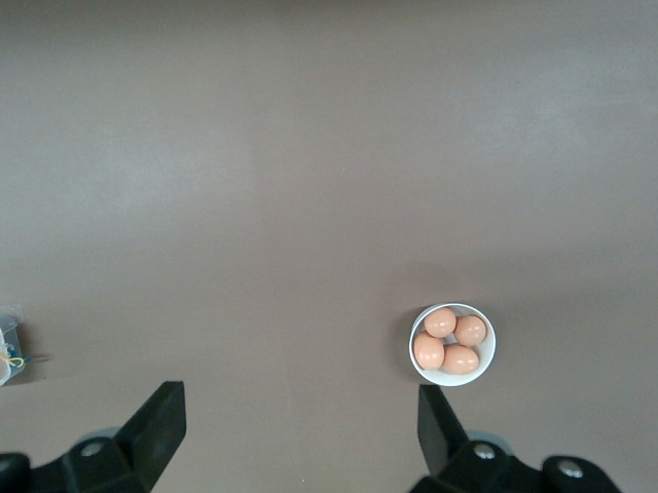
1. How far does the spot at pixel [342, 313] lie from the point of view of this shot (millimetres)? Format: JSON
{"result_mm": 583}
2. Need depth of the spot at pixel [231, 311] from the camera. In millimetres, please. Format: JSON
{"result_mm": 584}
3. Checking: how far is the spot at pixel [85, 323] from my camera right now (millimetres)? Format: JSON
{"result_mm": 587}
4. Need depth of the spot at pixel [482, 380] from the camera. In millimetres, please. Format: JSON
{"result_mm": 594}
5. What's the length of the vector from the spot at pixel [85, 323] to the spot at pixel [280, 306] (millimetres)? Format: JSON
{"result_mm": 292}
